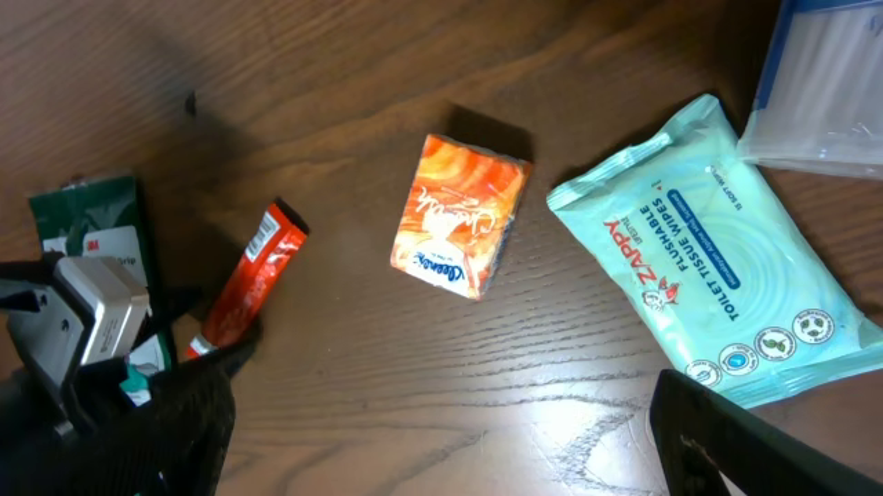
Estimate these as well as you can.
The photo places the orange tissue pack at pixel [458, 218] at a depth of 22.1cm.
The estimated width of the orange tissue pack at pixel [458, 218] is 5.3cm.
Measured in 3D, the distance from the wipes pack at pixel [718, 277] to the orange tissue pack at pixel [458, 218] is 11.7cm.
